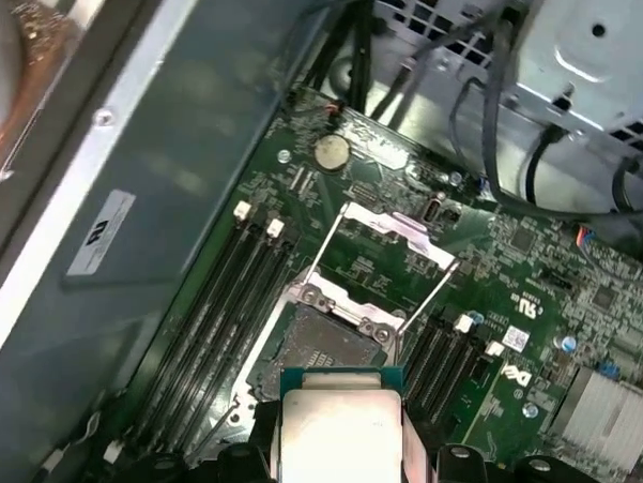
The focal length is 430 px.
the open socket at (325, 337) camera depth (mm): 240
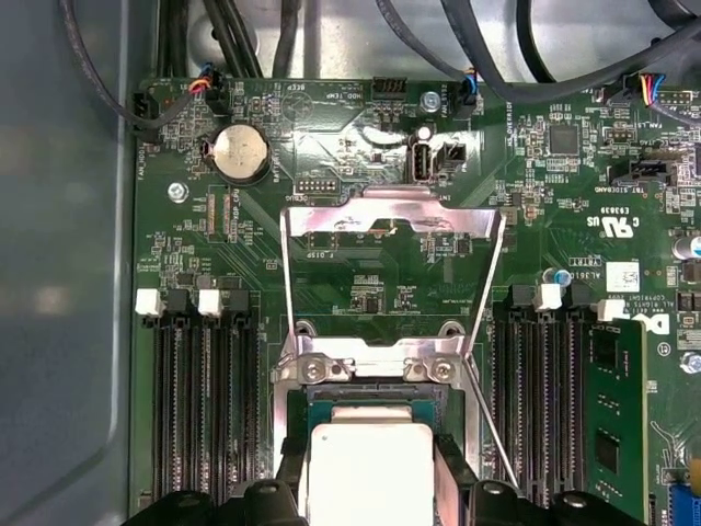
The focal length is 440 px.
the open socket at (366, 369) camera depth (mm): 155
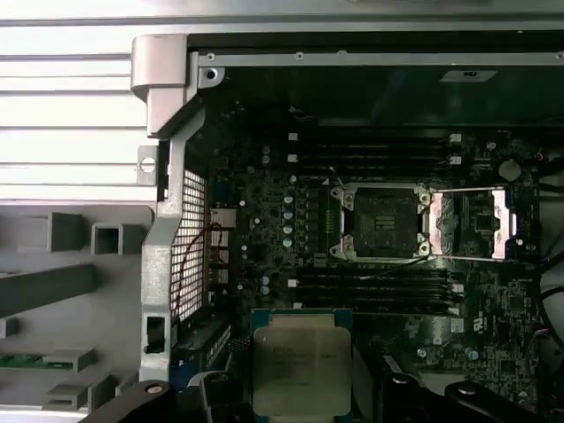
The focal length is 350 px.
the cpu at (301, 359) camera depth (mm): 150
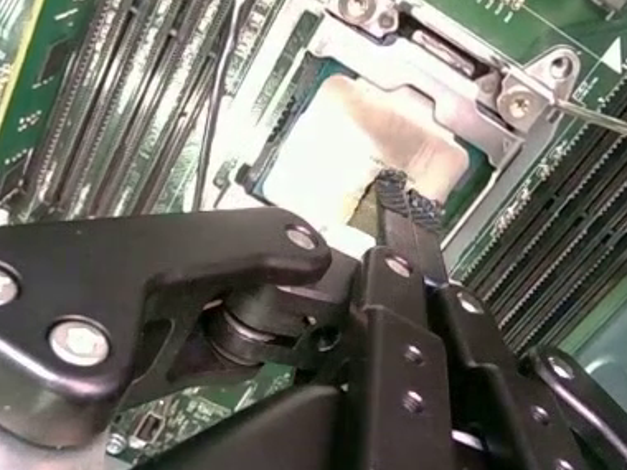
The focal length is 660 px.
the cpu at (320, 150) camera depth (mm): 167
